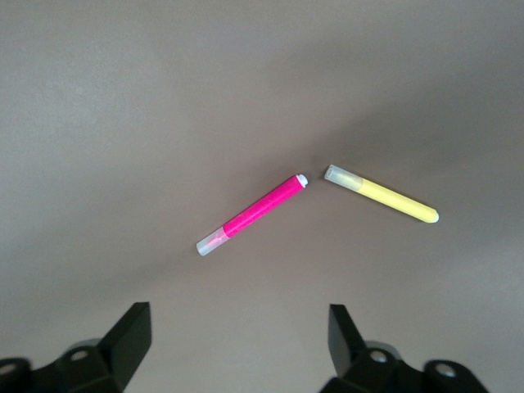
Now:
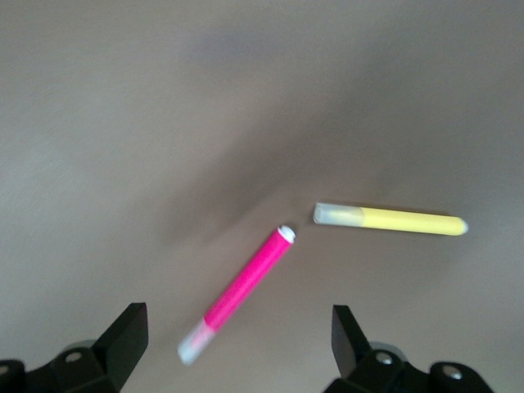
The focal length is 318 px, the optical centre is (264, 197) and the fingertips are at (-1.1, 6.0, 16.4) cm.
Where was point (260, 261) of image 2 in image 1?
[277, 194]
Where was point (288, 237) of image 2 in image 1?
[302, 182]
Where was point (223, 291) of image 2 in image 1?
[242, 211]
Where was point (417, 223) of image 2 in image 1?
[401, 203]
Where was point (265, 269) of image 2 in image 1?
[279, 202]
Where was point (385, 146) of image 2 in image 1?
[393, 136]
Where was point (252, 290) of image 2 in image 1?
[265, 214]
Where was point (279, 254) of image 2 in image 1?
[292, 193]
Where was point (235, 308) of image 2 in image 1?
[248, 225]
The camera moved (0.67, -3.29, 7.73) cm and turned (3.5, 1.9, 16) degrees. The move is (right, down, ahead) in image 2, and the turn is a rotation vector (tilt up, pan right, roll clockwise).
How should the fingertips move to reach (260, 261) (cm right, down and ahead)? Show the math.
In image 1: (277, 194)
Lens distortion: small
Corrected for the turn = (277, 194) rotated by (-3.5, -1.9, -16) degrees = (268, 211)
Parallax in y = 211 − 261 = -50 px
Pixels from centre = 211 − 197 = 14 px
Depth = (focal length × move down − pixels from centre × move ahead) ÷ parallax = (318 × (-3.29) − 14 × 7.73) ÷ (-50) = (-1046.22 − 108.22) ÷ (-50) = -1154.44 ÷ (-50) = 23.1 cm
Right of the camera = (x − centre x) × depth ÷ focal length = (260 − 264) × 23.1 ÷ 318 = -0.3 cm
Down from the camera = (y − centre y) × depth ÷ focal length = (261 − 197) × 23.1 ÷ 318 = 4.6 cm
Offset = (right, down, depth) − fingertips = (-0.3, 4.6, 23.1) − (-1.1, 6.0, 16.4) = (0.8, -1.4, 6.7) cm
Between the fingers? no
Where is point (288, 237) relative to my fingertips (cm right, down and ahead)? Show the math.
In image 1: (302, 182)
Lens distortion: small
Corrected for the turn = (302, 182) rotated by (-3.5, -1.9, -16) degrees = (289, 193)
Parallax in y = 193 − 237 = -44 px
Pixels from centre = 193 − 197 = -4 px
Depth = (focal length × move down − pixels from centre × move ahead) ÷ parallax = (318 × (-3.29) − (-4) × 7.73) ÷ (-44) = (-1046.22 − (-30.92)) ÷ (-44) = -1015.3 ÷ (-44) = 23.1 cm
Right of the camera = (x − centre x) × depth ÷ focal length = (288 − 264) × 23.1 ÷ 318 = 1.7 cm
Down from the camera = (y − centre y) × depth ÷ focal length = (237 − 197) × 23.1 ÷ 318 = 2.9 cm
Offset = (right, down, depth) − fingertips = (1.7, 2.9, 23.1) − (-1.1, 6.0, 16.4) = (2.8, -3.1, 6.7) cm
Between the fingers? no
